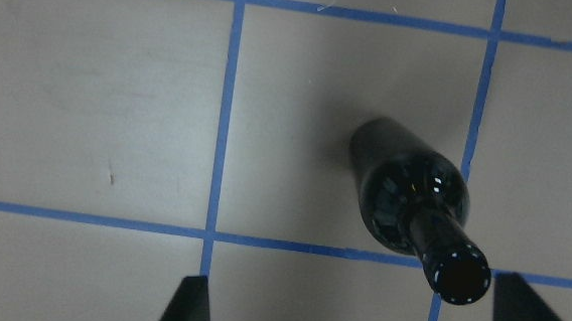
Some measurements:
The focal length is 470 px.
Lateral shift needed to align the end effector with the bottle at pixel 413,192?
Approximately 5.0 cm to the right.
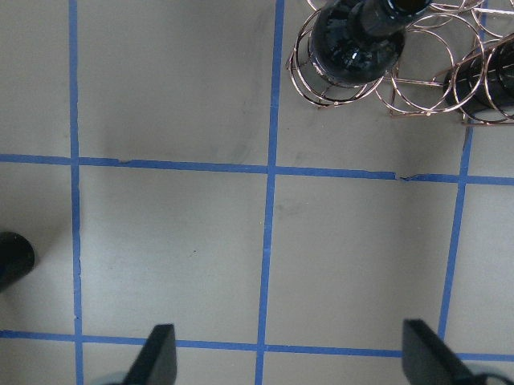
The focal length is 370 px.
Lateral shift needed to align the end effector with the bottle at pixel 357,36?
Approximately 5.7 cm to the right.
